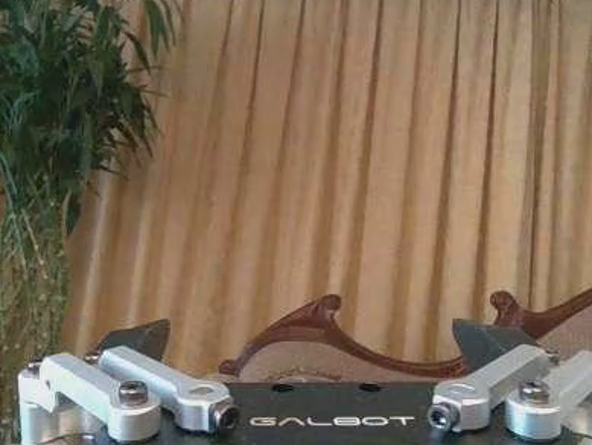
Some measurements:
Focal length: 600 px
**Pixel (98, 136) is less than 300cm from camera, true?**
yes

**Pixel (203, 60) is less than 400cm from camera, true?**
yes

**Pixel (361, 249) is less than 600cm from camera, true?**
yes

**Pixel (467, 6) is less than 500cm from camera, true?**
yes

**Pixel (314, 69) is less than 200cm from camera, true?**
no

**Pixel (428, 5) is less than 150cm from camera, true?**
no

